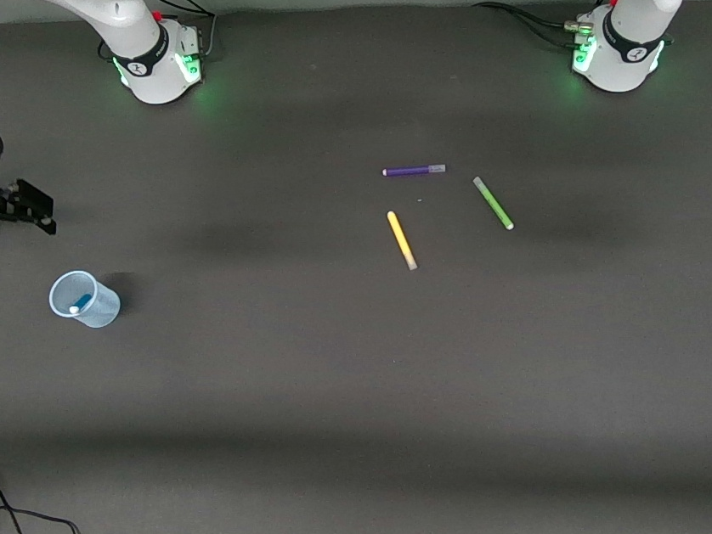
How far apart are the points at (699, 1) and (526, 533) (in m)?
1.241
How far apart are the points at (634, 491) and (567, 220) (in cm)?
51.2
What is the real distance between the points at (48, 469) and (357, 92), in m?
0.961
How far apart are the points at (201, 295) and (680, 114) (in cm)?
108.2
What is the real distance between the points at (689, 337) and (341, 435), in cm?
66.8
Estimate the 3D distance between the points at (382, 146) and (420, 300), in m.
0.354
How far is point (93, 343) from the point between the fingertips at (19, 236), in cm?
36.3
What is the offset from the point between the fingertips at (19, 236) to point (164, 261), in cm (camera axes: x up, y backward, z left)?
-3.7, -35.9, -6.5
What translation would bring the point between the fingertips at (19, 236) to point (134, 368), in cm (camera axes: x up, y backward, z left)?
-23.8, -28.0, -3.8
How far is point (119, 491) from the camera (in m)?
0.980
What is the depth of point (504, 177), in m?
1.163
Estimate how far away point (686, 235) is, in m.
1.100
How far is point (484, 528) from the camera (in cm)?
93.6
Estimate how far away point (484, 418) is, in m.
0.999
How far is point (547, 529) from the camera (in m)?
0.929
